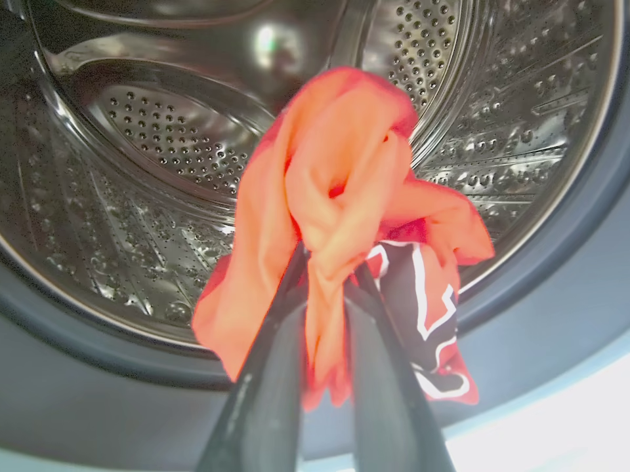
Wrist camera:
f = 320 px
1. How much distance separates the camera from the spot at (538, 425)? Report lengths in cm. Just the number.
22.8
2. How much distance separates the camera from the spot at (609, 265)? Report lengths in cm. Just the number.
17.3
3. How much distance separates the camera from the spot at (493, 406)? Report lengths in cm. Just the number.
20.1
4. How much distance separates the camera from the spot at (535, 255)? Report lengths in cm. Just the number.
22.6
5. How much distance separates the camera from the spot at (174, 424)? Report lengths in cm. Just the number.
18.4
6. How much distance separates the camera from the spot at (84, 440)? Report lengths in cm. Just the number.
14.9
7. Estimate the distance between the camera and the spot at (487, 432). Report lengths in cm. Just the number.
23.0
